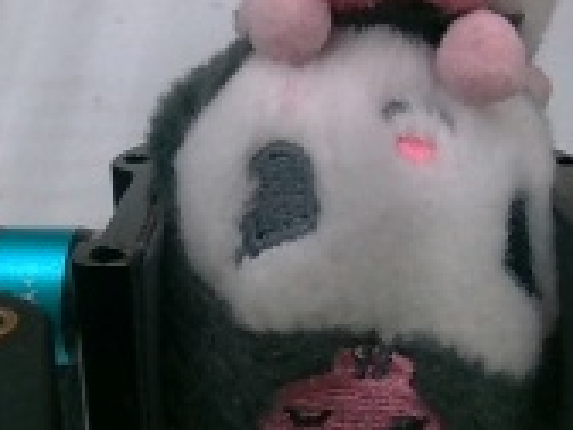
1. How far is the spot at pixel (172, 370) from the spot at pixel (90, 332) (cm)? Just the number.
1.3
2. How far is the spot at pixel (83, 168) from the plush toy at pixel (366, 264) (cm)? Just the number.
19.5
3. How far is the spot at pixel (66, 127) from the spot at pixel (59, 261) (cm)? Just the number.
19.0
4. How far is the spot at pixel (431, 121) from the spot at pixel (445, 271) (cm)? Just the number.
1.6
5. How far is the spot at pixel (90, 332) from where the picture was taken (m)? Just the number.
0.075
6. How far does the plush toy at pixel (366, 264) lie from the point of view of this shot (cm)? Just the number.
7.6
